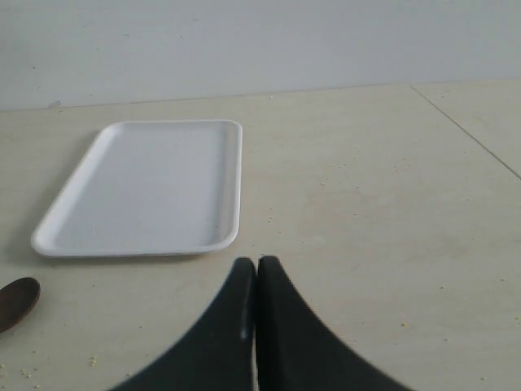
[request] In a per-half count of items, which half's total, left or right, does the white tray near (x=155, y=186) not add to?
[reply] right
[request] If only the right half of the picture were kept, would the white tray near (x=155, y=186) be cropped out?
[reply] yes
